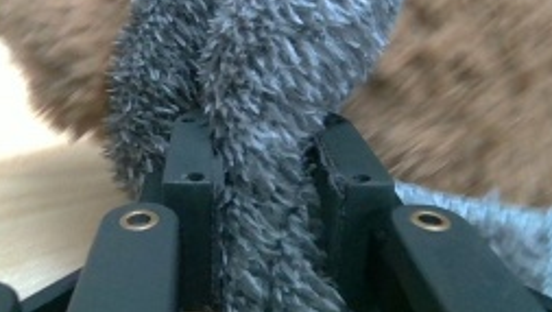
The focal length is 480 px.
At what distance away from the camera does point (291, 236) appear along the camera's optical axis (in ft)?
0.292

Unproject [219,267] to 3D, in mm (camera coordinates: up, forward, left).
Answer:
(-21, 88, 11)

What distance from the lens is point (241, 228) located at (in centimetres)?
9.0

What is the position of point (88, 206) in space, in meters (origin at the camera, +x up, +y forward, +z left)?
(-0.021, 0.193, 0.079)

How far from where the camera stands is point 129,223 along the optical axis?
76 mm

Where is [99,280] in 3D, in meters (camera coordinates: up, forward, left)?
(-0.017, 0.061, 0.023)

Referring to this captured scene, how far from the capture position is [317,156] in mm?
95

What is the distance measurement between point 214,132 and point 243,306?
0.115 ft

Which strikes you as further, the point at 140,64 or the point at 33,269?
the point at 33,269

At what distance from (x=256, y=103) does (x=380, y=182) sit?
29mm

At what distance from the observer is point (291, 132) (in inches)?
3.75

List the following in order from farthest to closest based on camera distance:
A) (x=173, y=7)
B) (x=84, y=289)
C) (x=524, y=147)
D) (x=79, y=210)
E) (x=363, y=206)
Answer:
(x=79, y=210) → (x=524, y=147) → (x=173, y=7) → (x=363, y=206) → (x=84, y=289)

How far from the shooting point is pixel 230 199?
9.2 cm

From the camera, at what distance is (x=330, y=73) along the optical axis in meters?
0.097

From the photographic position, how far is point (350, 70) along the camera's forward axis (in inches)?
3.87

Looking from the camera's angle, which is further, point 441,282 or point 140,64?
point 140,64

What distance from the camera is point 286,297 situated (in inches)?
3.29

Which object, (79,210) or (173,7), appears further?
(79,210)

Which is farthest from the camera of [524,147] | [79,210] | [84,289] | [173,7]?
[79,210]

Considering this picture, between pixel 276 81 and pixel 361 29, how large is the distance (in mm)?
20

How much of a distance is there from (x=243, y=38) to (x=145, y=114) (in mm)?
35

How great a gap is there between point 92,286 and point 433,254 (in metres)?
0.047

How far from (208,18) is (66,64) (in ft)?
0.182
